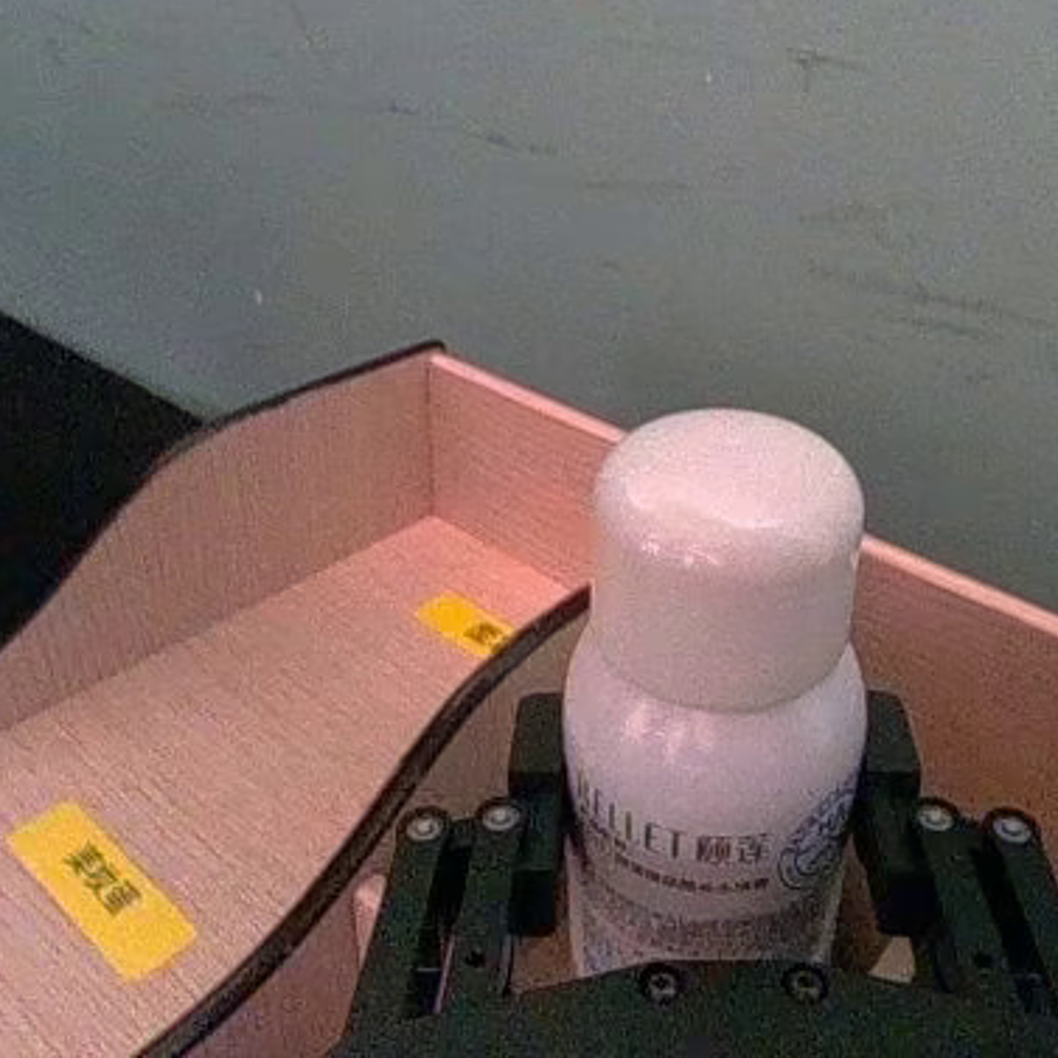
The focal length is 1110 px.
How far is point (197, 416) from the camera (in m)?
0.578
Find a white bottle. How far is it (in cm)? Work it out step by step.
Pixel: (711, 680)
Edges: (564, 692), (862, 688)
Size in the image = sqrt((862 - 564)**2 + (692 - 688)**2) = 298 px
Real size ~ 3.9 cm
Depth = focal length * real size / size in the image = 1110 * 3.9 / 298 = 14.5 cm
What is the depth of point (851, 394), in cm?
33.4
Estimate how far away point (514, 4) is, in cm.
36.1
